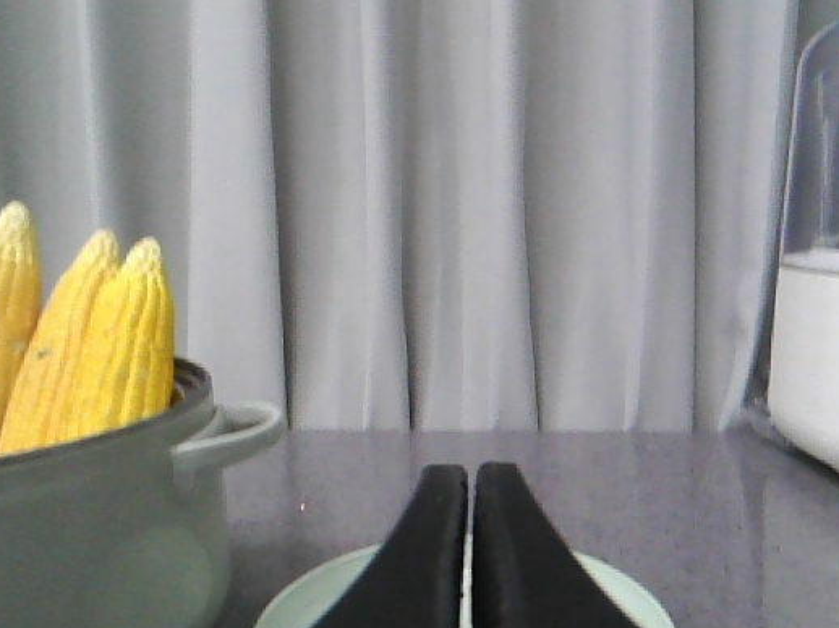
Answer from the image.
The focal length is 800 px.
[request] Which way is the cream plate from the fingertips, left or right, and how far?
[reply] Should be 84 mm to the left.
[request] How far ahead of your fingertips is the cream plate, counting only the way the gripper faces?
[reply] That'd be 232 mm.
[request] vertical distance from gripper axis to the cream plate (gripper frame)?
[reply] 209 mm down in the tool frame.
